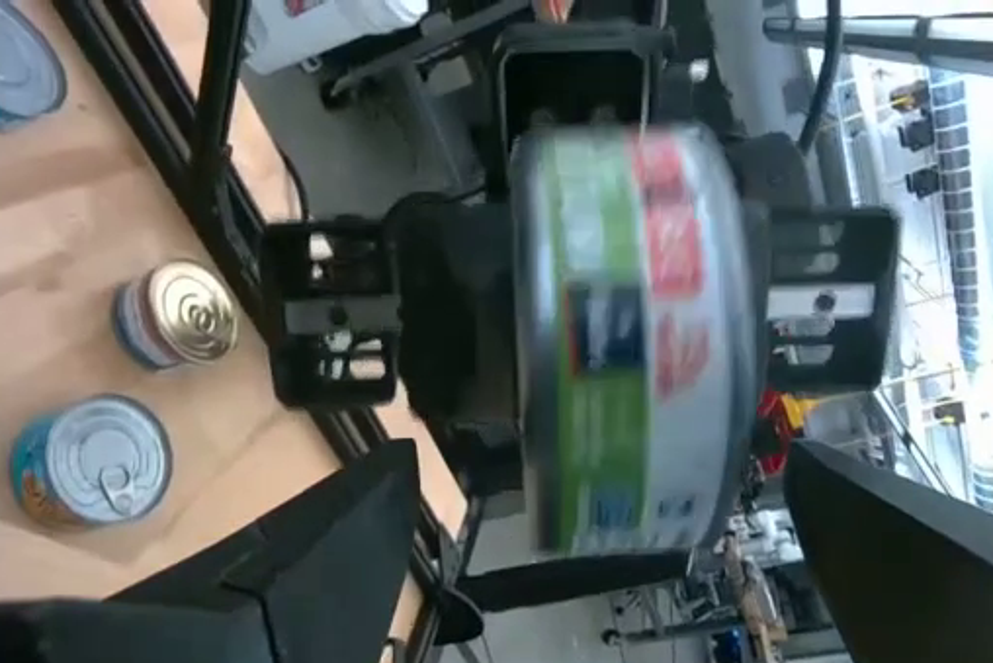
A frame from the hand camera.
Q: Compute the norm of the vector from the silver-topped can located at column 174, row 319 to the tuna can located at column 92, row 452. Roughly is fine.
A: approx. 12 centimetres
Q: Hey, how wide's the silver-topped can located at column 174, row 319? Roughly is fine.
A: approx. 8 centimetres
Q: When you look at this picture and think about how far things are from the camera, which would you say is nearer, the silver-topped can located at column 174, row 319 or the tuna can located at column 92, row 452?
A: the tuna can
